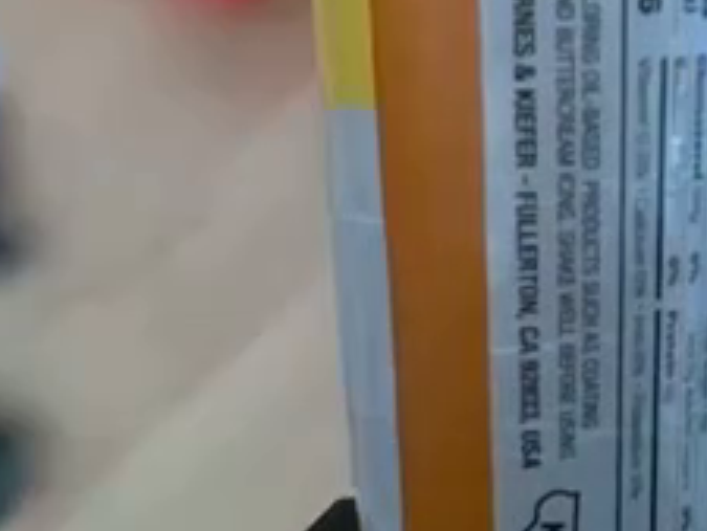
Which is closer to where the photo was taken from, the orange bottle at pixel (x=551, y=193) or the point at (x=246, y=278)?
(1) the point at (x=246, y=278) (2) the orange bottle at pixel (x=551, y=193)
(2) the orange bottle at pixel (x=551, y=193)
Of the point at (x=494, y=466) and the point at (x=199, y=300), which has the smaller depth?
(1) the point at (x=199, y=300) (2) the point at (x=494, y=466)
(2) the point at (x=494, y=466)
Report the point-to-point distance between the orange bottle at pixel (x=551, y=193) and the point at (x=199, y=300).
(1) 134 mm (2) 264 mm
(2) 264 mm
What's the camera's distance to the point at (x=378, y=64)?
(1) 32 mm (2) 66 mm (3) 136 mm
(2) 66 mm
How far does the point at (x=378, y=64) sit from the point at (x=237, y=70)?
(1) 271 mm (2) 543 mm
(1) 271 mm
Estimate the camera's range to the point at (x=117, y=403).
(1) 314 mm (2) 682 mm (3) 1484 mm (4) 3225 mm
(1) 314 mm
What is the distance between the camera and the point at (x=683, y=274)?
(1) 145 mm (2) 67 mm
(2) 67 mm
Taking depth into account, what's the distance between the point at (x=117, y=403) and the point at (x=683, y=274)?
(1) 162 mm (2) 268 mm
(2) 268 mm
